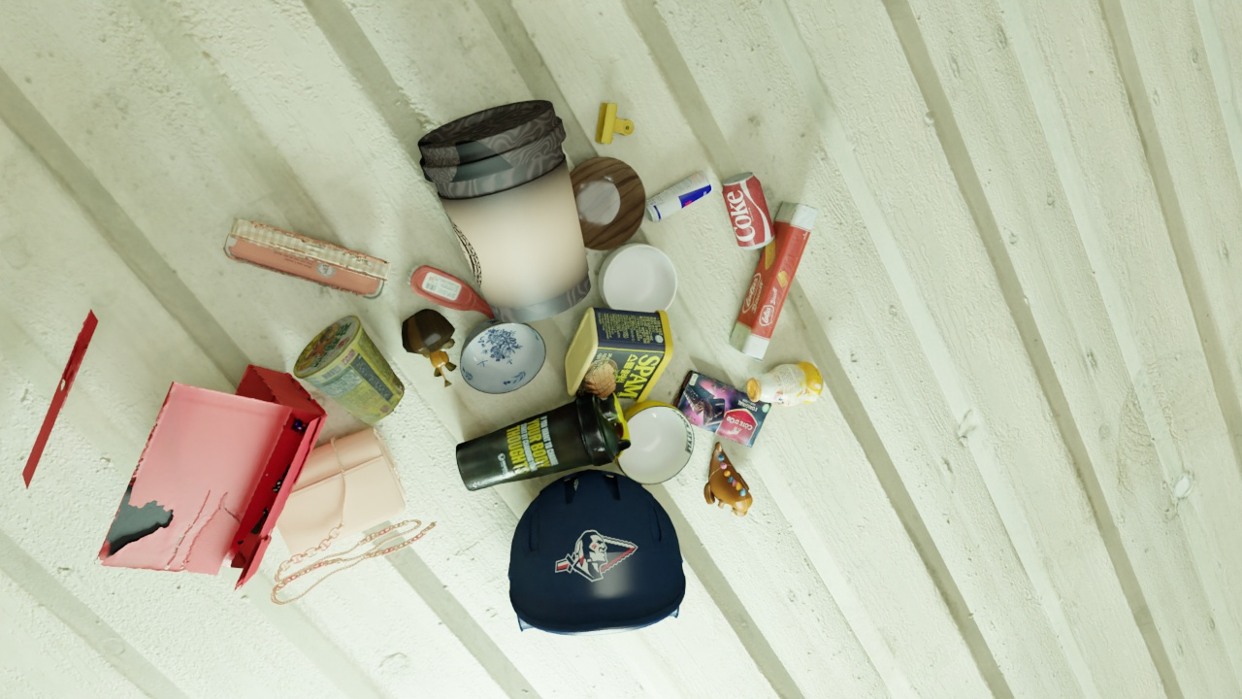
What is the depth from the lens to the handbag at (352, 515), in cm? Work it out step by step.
Opposite edges: (271, 600), (435, 522)
Physical size parallel to the image plane ≈ 21.6 cm
Apparent size = √((435 − 271)² + (600 − 522)²) = 182 px
Focal length ≈ 890 px
Depth = focal length × physical size / apparent size = 890 × 21.6 / 182 = 105.6 cm
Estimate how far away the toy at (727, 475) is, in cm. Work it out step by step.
Opposite edges: (710, 458), (746, 513)
Physical size parallel to the image plane ≈ 9.7 cm
Apparent size = √((746 − 710)² + (513 − 458)²) = 66 px
Depth = focal length × physical size / apparent size = 890 × 9.7 / 66 = 130.8 cm
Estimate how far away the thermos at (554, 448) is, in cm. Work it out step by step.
Opposite edges: (457, 466), (626, 419)
Physical size parallel to the image plane ≈ 22.8 cm
Apparent size = √((626 − 457)² + (466 − 419)²) = 175 px
Depth = focal length × physical size / apparent size = 890 × 22.8 / 175 = 116.0 cm
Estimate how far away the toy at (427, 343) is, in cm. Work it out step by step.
Opposite edges: (405, 319), (456, 367)
Physical size parallel to the image plane ≈ 8.8 cm
Apparent size = √((456 − 405)² + (367 − 319)²) = 70 px
Depth = focal length × physical size / apparent size = 890 × 8.8 / 70 = 111.9 cm
